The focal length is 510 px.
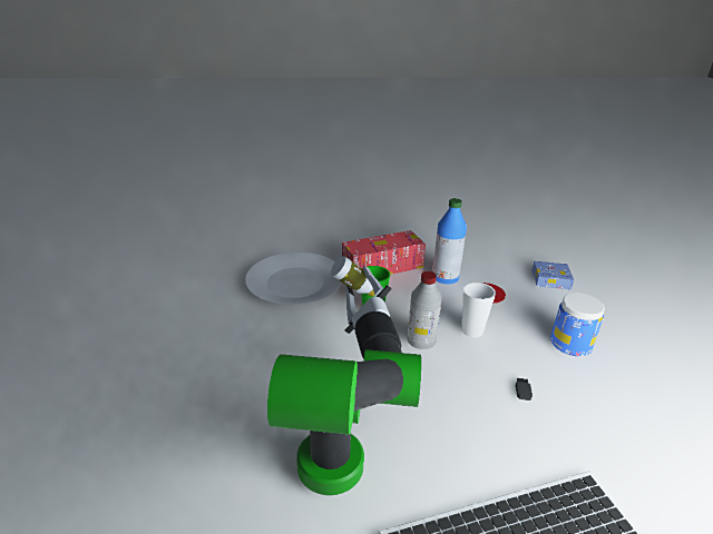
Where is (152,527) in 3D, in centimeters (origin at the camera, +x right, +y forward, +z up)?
(-29.1, 72.8, -37.2)

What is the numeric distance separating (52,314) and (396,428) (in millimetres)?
814

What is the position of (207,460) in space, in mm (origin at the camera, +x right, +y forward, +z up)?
(-241, 828, -313)

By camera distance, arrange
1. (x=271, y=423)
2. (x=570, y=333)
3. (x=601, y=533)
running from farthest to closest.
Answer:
(x=570, y=333) → (x=601, y=533) → (x=271, y=423)

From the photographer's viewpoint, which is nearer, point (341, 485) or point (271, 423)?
point (271, 423)

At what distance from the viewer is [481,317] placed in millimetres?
1082

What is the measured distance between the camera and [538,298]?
1.25 meters

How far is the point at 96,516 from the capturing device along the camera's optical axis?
2.430 ft

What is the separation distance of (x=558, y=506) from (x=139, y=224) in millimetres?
1328

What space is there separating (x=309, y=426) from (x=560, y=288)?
0.94 metres

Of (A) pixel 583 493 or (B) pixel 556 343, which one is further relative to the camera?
(B) pixel 556 343

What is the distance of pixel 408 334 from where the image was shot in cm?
108.7

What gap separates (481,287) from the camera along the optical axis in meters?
1.11

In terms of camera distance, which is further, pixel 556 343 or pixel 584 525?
pixel 556 343

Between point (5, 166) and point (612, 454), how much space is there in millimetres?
2169

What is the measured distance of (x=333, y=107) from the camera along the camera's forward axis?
2811 mm

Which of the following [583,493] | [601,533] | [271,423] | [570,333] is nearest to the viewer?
[271,423]

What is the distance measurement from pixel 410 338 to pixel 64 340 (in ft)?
2.39

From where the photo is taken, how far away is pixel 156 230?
4.951ft

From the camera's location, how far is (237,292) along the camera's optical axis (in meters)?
1.24

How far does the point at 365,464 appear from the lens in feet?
2.72

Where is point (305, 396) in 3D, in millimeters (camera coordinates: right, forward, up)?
(-53, 539, -137)

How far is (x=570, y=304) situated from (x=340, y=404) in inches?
26.81
